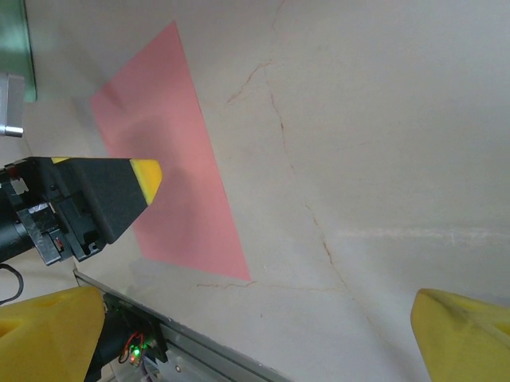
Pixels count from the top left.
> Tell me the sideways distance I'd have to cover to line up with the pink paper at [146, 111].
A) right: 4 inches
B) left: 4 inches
B) left: 4 inches
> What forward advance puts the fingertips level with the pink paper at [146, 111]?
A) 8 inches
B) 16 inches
A) 8 inches
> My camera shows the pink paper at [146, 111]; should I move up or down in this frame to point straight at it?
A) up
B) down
A) up
